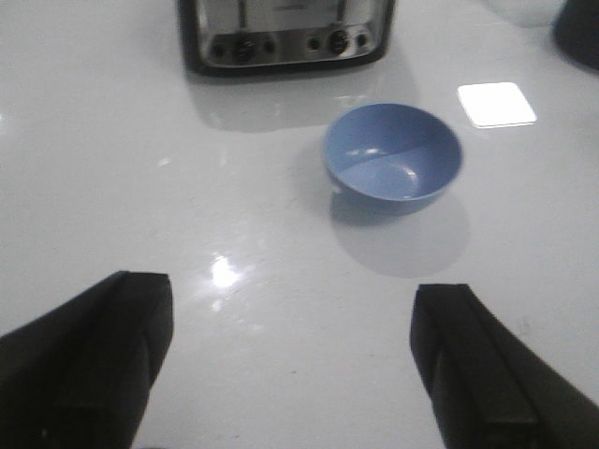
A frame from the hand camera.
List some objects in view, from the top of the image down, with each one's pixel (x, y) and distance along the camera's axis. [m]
1. black object: [187, 13]; 0.522 m
2. silver toaster: [231, 36]; 0.547 m
3. white square paper: [501, 104]; 0.575 m
4. blue bowl: [398, 158]; 0.498 m
5. black object: [81, 374]; 0.076 m
6. black object: [486, 388]; 0.076 m

